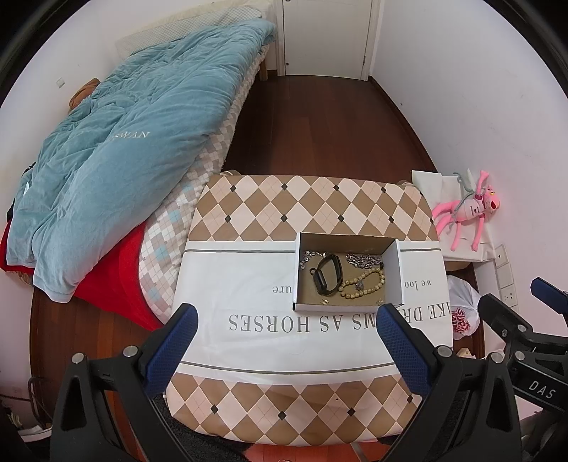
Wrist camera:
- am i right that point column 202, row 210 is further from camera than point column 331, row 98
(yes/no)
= no
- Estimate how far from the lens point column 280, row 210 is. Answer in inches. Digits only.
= 18.4
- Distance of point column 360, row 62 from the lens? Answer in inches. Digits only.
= 60.2
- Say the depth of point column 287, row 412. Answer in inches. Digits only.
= 11.4
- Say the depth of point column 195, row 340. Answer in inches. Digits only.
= 13.7
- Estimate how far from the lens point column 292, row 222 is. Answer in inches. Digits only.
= 17.9
